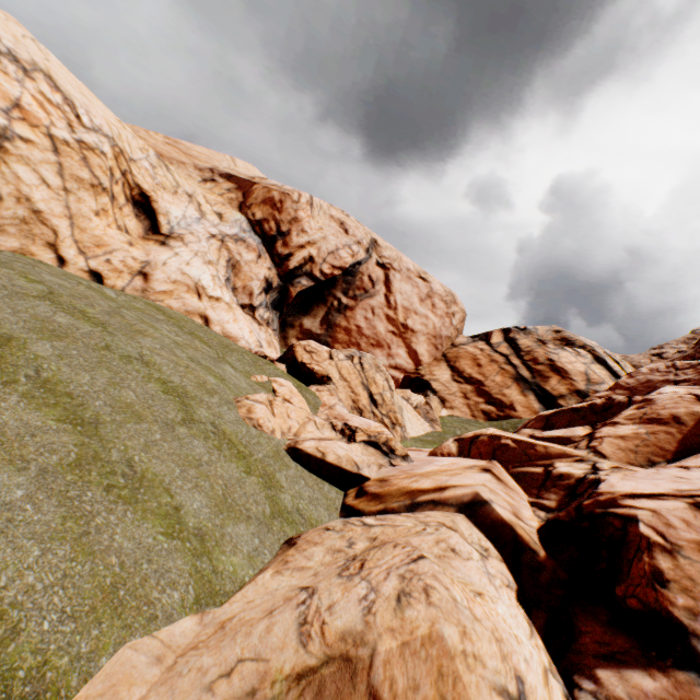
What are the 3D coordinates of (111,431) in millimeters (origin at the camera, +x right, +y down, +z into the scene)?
(-5428, 1851, 7949)

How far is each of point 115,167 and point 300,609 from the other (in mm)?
23611

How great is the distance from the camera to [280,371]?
63.7 feet

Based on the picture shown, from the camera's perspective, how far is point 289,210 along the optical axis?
30078mm

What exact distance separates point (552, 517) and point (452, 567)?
476 cm

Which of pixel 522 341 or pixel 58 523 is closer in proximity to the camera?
pixel 58 523

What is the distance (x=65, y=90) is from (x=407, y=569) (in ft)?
83.3

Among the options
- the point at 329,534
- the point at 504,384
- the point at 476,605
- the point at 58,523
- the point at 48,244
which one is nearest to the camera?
the point at 476,605

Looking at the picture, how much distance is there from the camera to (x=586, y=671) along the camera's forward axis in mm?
5707

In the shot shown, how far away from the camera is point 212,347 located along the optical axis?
17453 millimetres

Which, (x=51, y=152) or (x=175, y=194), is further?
(x=175, y=194)

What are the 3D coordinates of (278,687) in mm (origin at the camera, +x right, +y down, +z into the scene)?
(-841, 3962, 4109)

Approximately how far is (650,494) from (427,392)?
85.3ft

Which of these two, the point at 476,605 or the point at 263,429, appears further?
the point at 263,429

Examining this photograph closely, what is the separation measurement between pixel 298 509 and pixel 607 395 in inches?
1187

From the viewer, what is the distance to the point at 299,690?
13.4 feet

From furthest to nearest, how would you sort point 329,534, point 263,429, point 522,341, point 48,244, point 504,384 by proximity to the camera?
point 522,341 → point 504,384 → point 48,244 → point 263,429 → point 329,534

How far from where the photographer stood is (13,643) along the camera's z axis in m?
4.32

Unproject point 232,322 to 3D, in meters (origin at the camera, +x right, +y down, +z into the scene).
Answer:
(-8.15, -1.93, 24.25)

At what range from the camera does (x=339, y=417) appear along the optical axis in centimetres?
1634

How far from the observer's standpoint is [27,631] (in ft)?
14.7

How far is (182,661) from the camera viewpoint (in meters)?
4.79

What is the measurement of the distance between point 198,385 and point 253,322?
53.3ft
